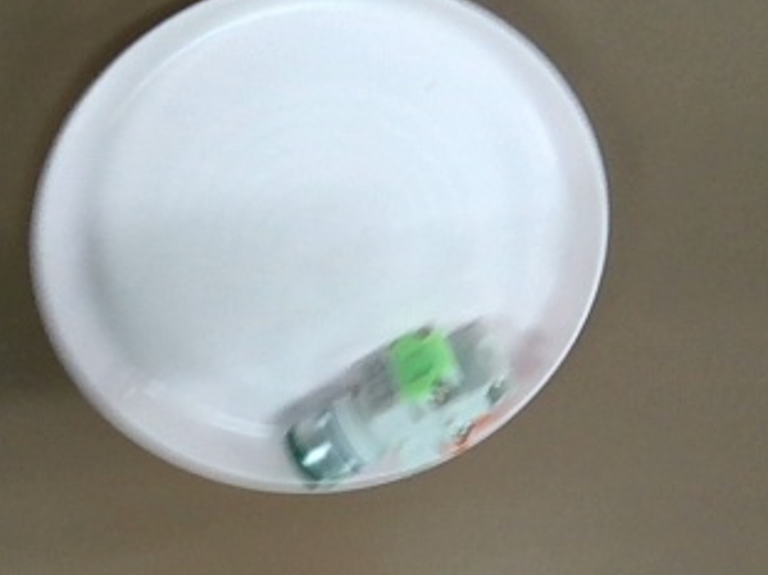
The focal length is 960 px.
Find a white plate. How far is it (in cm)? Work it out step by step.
Pixel: (329, 164)
Edge pixels: (43, 308), (593, 139)
Apparent size = √((593 - 43)² + (308 - 139)²) = 575 px
Physical size ≈ 18.3 cm
Depth = focal length × physical size / apparent size = 960 × 18.3 / 575 = 30.6 cm
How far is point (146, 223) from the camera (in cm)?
31.3
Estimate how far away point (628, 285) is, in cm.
34.5
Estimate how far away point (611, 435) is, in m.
0.387
